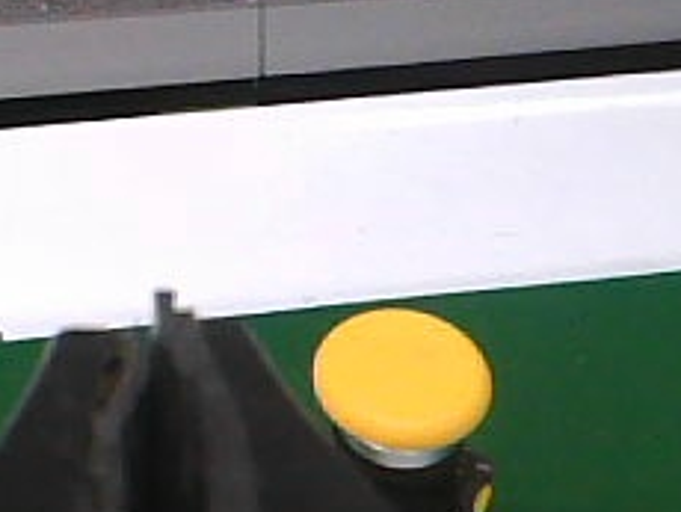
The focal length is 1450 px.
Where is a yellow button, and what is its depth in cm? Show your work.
Pixel: (407, 386)
Opposite edges: (315, 378), (490, 378)
Span in the image = 490 - 315 = 175 px
Physical span ≈ 4.1 cm
Depth = focal length · physical span / span in the image = 1450 · 4.1 / 175 = 34.0 cm
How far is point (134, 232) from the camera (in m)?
0.571
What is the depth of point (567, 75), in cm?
64.0
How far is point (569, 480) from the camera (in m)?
0.384
